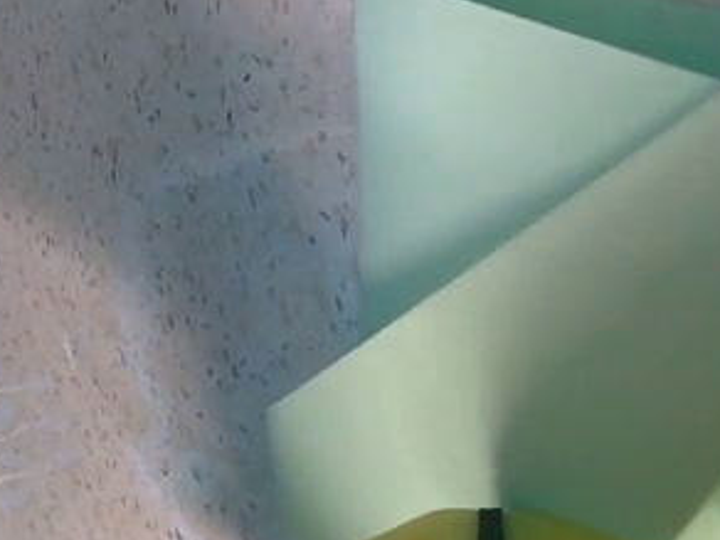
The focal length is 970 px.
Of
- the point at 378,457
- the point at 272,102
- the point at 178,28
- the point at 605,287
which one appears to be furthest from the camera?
the point at 178,28

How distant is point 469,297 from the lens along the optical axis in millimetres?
87

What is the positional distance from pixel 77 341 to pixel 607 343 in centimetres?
22.0

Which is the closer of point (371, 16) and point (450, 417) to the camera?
point (450, 417)

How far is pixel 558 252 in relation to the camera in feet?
0.259

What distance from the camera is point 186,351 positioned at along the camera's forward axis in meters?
0.211

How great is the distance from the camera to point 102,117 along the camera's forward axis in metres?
0.223

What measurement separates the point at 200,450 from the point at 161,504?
38mm

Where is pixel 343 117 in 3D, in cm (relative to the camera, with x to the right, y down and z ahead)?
(-0.2, -2.2, 14.0)

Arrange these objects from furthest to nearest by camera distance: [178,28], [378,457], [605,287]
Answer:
1. [178,28]
2. [378,457]
3. [605,287]

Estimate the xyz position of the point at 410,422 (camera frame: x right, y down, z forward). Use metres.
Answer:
(0.006, 0.016, 0.102)

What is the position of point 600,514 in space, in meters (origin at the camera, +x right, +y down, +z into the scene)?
(0.021, 0.021, 0.084)

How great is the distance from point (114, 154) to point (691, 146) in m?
0.167

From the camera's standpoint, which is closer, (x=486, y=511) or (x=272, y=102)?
(x=486, y=511)

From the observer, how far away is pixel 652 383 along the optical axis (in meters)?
0.078

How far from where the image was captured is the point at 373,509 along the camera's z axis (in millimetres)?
115

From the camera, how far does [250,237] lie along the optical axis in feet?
0.572

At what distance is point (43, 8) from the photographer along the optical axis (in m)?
0.241

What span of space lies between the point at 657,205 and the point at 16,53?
22.8 cm

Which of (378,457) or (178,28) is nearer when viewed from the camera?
(378,457)

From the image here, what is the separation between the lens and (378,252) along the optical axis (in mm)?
135

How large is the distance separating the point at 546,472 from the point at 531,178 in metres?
0.033

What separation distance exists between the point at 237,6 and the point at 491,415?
0.096 meters
